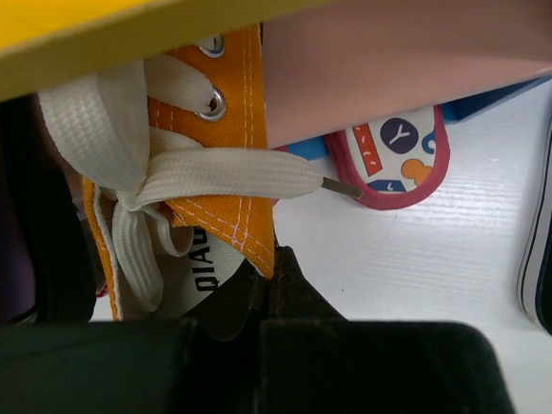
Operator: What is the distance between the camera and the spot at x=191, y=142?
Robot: 10.1 cm from the camera.
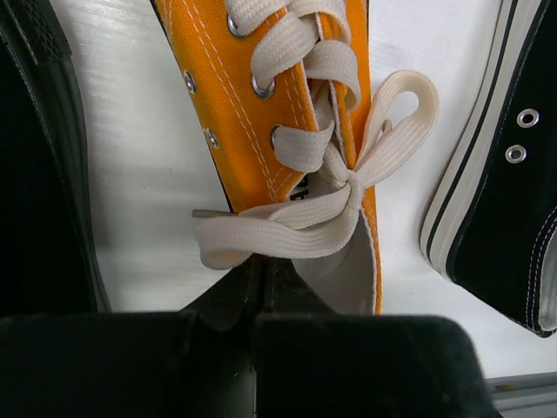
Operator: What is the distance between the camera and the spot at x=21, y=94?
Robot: 10.6 cm from the camera.
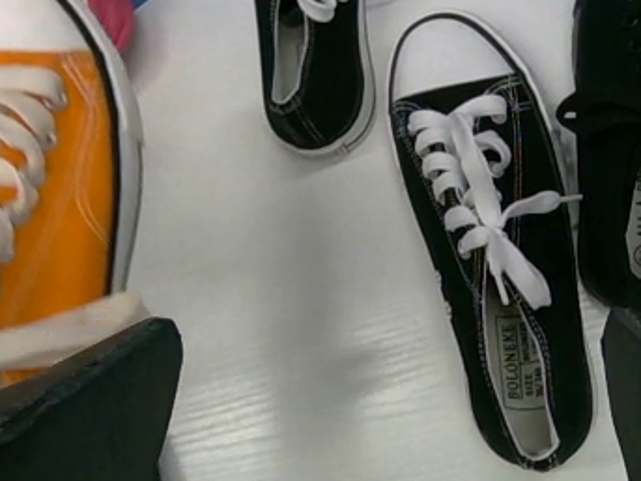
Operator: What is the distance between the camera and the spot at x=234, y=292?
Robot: 45.4 cm from the camera.
